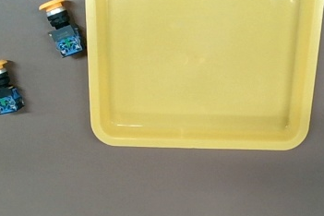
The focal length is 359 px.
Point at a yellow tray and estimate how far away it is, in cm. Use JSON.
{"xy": [202, 54], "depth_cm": 54.3}
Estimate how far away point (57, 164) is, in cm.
59.2
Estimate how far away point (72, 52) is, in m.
0.52
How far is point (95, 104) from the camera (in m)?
0.54
